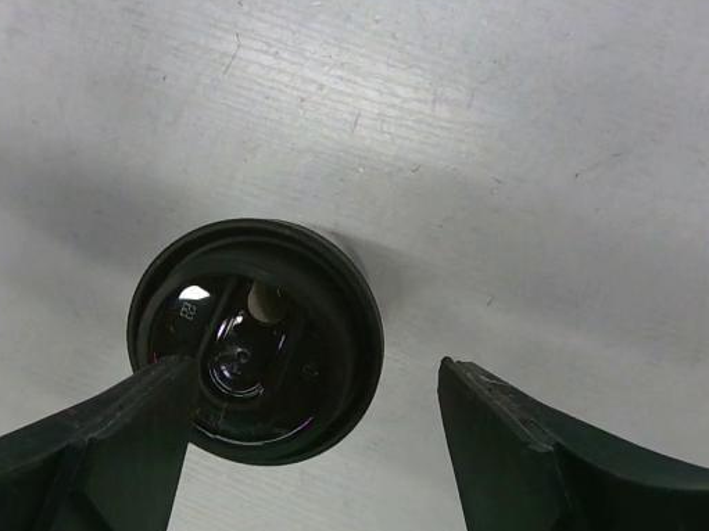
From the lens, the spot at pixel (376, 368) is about 17.9 cm away.
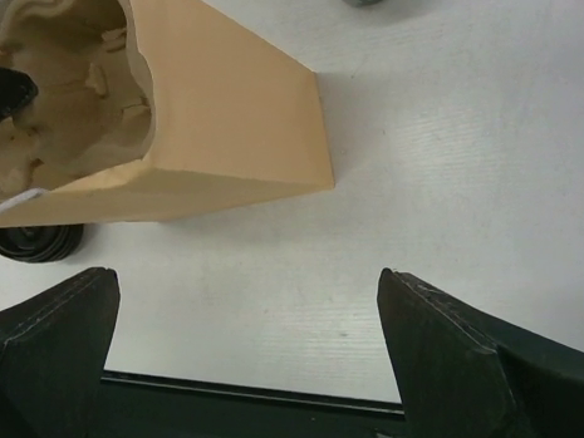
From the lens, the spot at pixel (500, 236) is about 40.8 cm away.
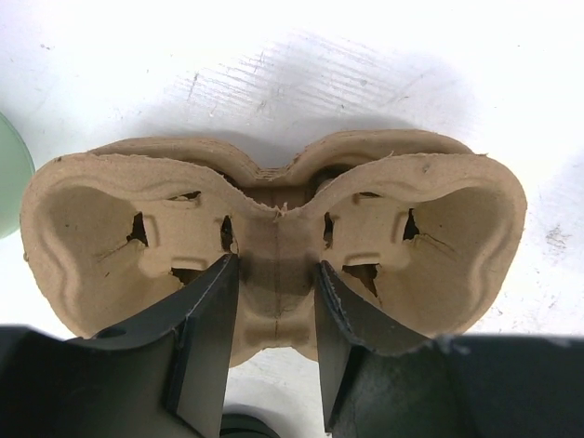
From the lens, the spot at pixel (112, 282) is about 17.0 cm away.
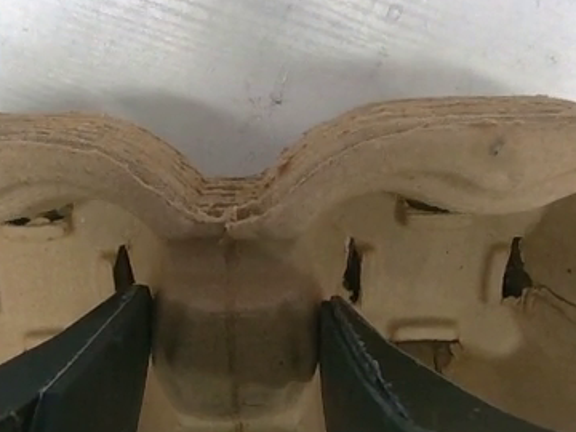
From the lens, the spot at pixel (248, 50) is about 21.0 cm away.
